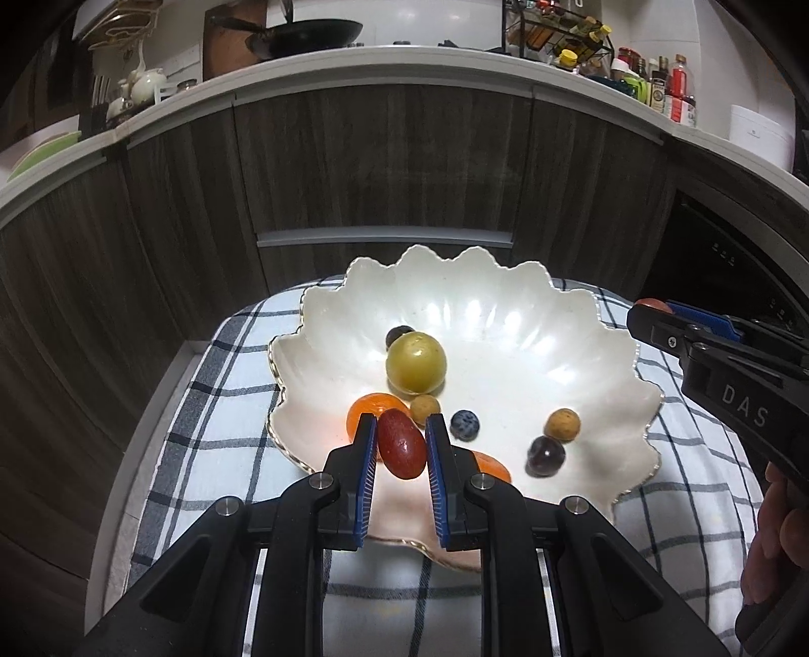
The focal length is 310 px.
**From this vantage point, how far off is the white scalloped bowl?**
282 millimeters.

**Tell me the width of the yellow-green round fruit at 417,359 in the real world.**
45 millimeters.

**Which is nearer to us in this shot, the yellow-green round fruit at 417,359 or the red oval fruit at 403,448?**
The red oval fruit.

